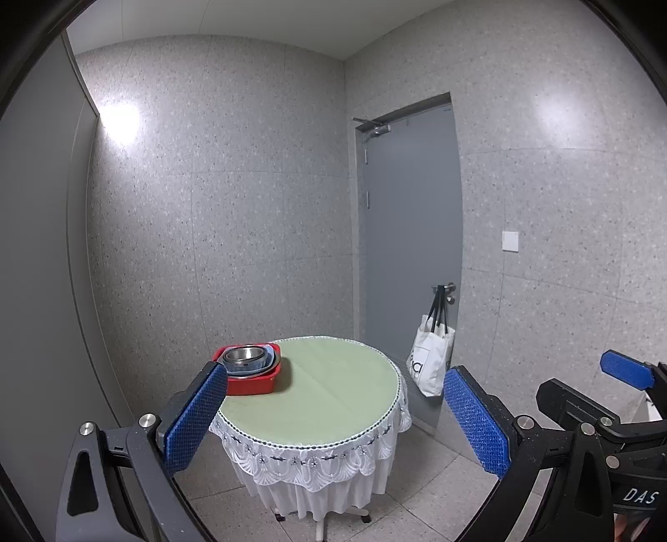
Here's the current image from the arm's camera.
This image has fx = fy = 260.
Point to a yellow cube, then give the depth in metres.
can't see any yellow cube
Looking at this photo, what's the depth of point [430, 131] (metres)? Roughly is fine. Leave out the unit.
1.2
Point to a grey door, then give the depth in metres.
[411, 249], 1.6 m
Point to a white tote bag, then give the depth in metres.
[429, 360], 1.4 m
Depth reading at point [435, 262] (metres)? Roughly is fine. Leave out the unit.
1.4
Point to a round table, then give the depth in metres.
[333, 400], 0.6 m
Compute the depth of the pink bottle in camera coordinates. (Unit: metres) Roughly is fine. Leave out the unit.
not found
